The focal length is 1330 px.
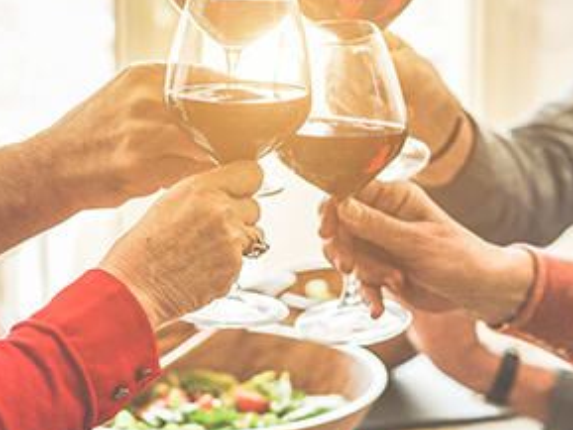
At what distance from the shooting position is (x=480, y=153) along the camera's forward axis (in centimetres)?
206

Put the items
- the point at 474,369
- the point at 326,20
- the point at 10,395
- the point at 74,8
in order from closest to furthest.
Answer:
the point at 10,395 → the point at 326,20 → the point at 474,369 → the point at 74,8

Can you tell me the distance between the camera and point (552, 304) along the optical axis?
5.09 feet

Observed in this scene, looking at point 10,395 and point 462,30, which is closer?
point 10,395

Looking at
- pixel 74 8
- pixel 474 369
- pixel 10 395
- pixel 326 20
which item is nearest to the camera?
pixel 10 395

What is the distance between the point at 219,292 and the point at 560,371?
876 millimetres

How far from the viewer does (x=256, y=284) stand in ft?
7.27

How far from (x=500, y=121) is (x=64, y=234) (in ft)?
4.71

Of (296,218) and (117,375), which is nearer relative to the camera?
(117,375)

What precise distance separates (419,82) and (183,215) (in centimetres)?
68

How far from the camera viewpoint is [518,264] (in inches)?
60.1

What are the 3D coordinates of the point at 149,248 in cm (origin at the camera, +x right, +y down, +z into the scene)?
(-11, 3, 111)

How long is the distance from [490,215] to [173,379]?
0.63 m

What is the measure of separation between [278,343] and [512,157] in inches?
23.8

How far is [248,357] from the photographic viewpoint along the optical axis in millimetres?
1832

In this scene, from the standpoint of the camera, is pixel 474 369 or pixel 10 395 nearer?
pixel 10 395

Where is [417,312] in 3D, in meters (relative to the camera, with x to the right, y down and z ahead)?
(0.17, 0.13, 1.73)

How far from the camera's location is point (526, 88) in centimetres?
413

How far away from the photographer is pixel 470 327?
6.12 ft

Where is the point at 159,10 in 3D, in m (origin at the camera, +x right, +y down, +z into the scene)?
(-0.32, -0.52, 3.38)

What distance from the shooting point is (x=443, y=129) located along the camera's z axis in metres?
1.92

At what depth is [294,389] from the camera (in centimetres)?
179

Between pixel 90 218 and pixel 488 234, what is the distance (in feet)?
4.59
